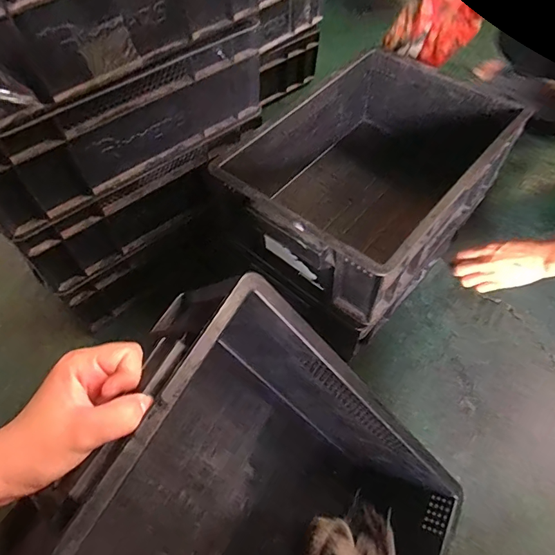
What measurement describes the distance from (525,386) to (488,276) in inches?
6.12

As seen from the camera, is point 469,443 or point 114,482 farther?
point 469,443

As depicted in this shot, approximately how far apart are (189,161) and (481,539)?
21.78 inches

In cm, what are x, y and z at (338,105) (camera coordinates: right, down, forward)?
(9.0, -25.0, 62.3)

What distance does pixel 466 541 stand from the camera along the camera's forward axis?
1.578 ft

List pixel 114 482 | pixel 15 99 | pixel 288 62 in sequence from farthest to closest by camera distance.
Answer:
pixel 288 62 > pixel 15 99 > pixel 114 482

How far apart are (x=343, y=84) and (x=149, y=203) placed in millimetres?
316

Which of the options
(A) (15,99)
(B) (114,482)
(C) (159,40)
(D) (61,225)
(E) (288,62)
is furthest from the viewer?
(E) (288,62)

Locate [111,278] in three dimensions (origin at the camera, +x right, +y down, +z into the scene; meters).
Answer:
(-0.219, 0.001, 0.565)

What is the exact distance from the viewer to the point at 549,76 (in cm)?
84.3

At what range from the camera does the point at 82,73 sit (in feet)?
1.239

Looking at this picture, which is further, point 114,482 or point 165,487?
point 165,487

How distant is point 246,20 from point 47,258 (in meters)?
0.348

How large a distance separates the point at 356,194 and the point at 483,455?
377mm

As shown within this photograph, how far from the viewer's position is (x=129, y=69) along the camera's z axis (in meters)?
0.403

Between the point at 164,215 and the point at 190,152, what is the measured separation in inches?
3.74

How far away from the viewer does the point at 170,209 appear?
1.862 ft

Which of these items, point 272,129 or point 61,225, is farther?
point 272,129

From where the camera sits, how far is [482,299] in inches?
25.37

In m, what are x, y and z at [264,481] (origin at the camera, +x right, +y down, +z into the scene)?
(-0.012, 0.202, 0.424)

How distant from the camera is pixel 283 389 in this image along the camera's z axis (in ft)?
1.359

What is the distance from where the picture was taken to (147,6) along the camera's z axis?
0.378m

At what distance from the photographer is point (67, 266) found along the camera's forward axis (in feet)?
1.706
